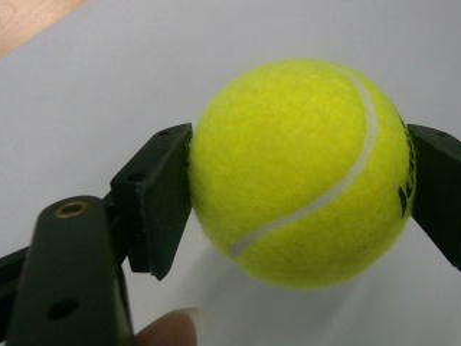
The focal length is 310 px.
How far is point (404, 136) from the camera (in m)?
0.091
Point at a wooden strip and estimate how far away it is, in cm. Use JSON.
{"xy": [9, 20], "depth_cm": 22.2}
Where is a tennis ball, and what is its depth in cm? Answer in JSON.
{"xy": [301, 175], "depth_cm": 7.9}
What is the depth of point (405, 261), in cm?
16.0
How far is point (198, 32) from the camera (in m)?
0.199
